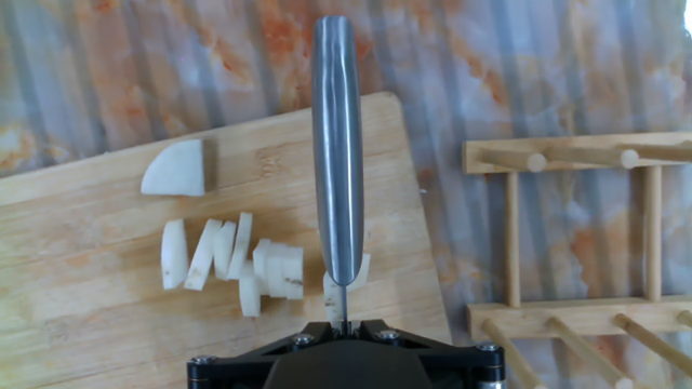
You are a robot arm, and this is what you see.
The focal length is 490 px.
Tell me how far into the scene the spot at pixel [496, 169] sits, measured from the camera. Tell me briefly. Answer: I'd estimate 31.9 cm.
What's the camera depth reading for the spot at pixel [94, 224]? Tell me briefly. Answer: 32.4 cm or so.
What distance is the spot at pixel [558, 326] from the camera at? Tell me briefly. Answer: Roughly 32.0 cm.
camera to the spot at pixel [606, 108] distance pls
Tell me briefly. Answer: Estimated at 33.1 cm.
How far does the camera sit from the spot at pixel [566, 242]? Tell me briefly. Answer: Roughly 34.1 cm.
